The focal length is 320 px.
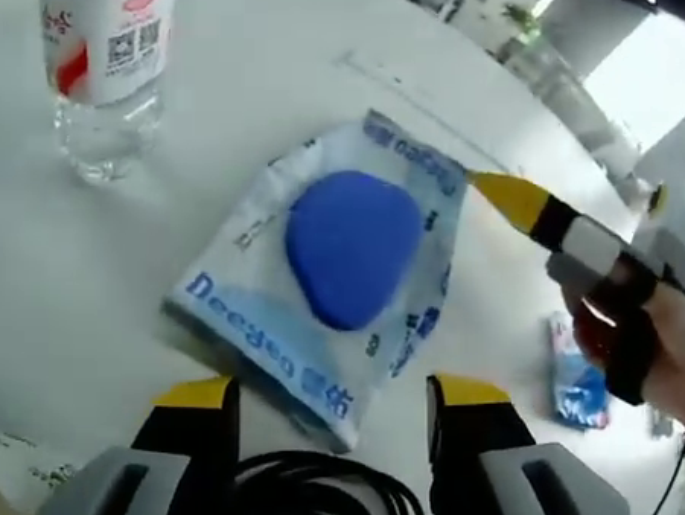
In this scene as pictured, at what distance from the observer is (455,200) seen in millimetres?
235

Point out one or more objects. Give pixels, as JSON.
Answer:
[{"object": "water bottle", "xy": [117, 35]}, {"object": "clear packet", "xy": [262, 267]}]

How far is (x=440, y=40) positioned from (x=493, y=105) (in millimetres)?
210

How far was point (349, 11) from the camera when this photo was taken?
1.307 ft

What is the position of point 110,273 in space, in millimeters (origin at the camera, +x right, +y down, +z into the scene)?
(-109, 9, 124)

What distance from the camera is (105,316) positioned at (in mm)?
115

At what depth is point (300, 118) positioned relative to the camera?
0.743 feet

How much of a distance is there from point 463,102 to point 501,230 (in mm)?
220

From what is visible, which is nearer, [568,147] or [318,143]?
[318,143]

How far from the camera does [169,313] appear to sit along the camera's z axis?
0.13 m

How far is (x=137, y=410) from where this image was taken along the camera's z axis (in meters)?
0.11

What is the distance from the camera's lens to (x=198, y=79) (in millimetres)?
201

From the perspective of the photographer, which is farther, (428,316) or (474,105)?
(474,105)

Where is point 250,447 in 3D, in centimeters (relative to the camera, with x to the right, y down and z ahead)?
(-3.9, 8.4, 12.1)

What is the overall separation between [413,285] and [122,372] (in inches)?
6.41

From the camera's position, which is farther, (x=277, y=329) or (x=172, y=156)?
(x=172, y=156)

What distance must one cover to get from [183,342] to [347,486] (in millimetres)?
104

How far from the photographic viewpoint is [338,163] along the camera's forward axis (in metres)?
0.21
